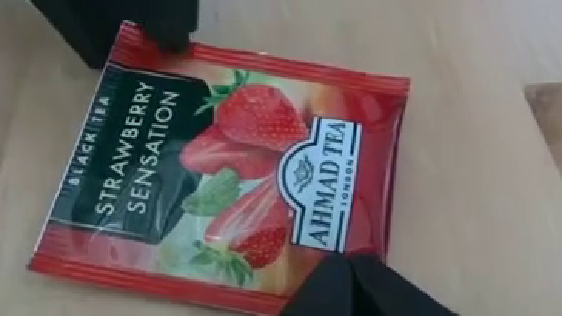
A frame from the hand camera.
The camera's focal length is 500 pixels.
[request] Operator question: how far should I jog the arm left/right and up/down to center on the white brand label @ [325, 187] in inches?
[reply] 0.1 left, 0.6 up
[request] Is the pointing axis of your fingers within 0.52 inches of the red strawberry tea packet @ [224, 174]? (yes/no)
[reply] No.
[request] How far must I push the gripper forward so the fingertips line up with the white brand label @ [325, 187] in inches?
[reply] 0.4
